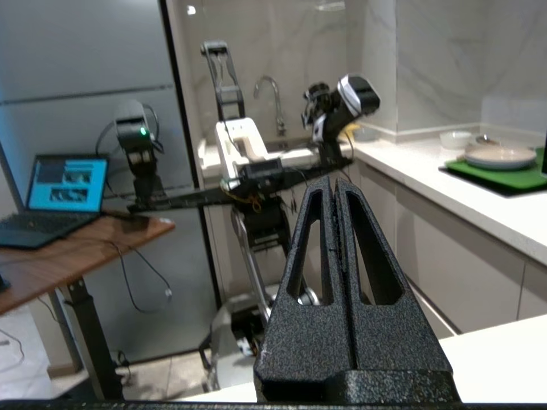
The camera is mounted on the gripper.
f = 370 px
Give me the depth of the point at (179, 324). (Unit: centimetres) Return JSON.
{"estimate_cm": 178.3}
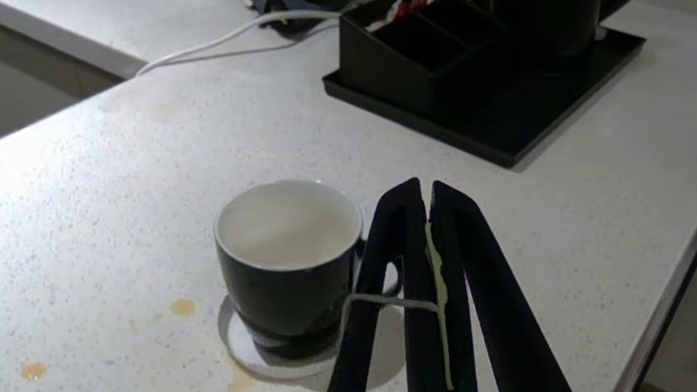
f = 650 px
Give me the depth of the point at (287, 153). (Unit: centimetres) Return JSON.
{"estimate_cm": 63.8}
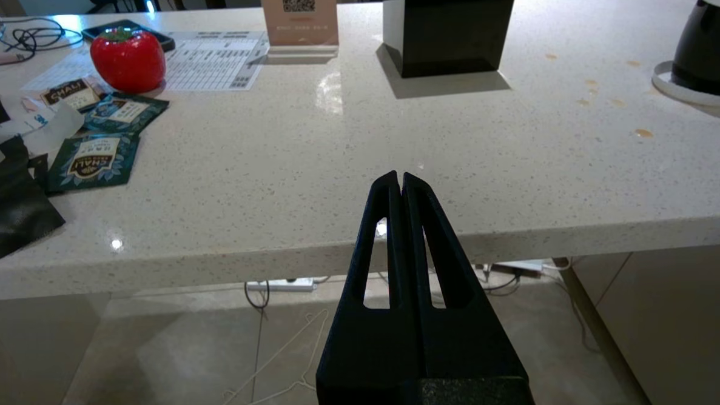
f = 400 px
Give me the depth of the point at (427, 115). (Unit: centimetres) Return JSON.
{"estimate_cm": 43.9}
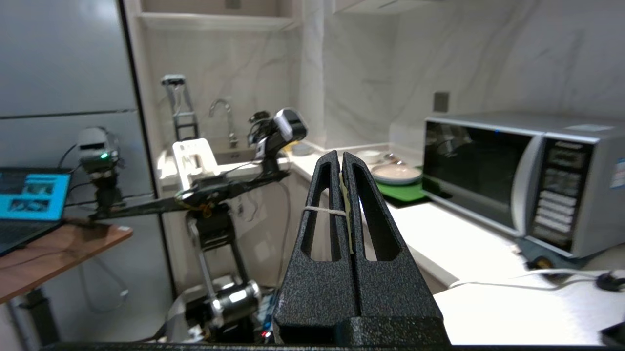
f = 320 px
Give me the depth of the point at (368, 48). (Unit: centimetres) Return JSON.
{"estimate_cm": 165.8}
